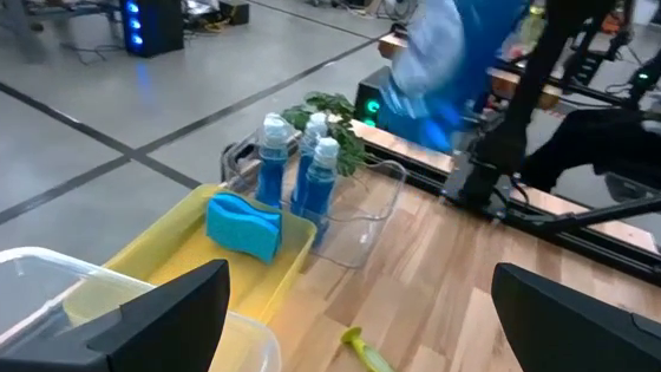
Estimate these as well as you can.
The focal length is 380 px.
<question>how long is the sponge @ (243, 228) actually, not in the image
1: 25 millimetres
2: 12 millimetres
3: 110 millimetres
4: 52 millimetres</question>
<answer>3</answer>
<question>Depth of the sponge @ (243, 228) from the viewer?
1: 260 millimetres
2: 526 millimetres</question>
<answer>2</answer>
